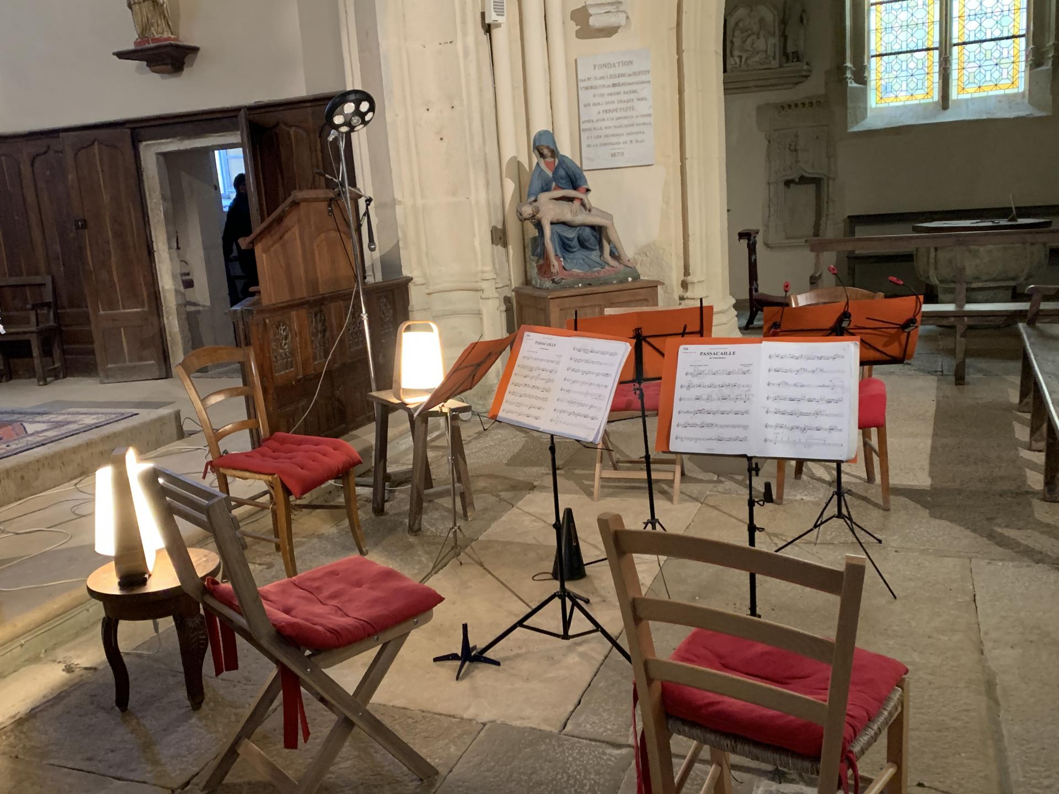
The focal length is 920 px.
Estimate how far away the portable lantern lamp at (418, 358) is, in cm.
420.3
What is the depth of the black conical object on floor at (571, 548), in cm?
339.3
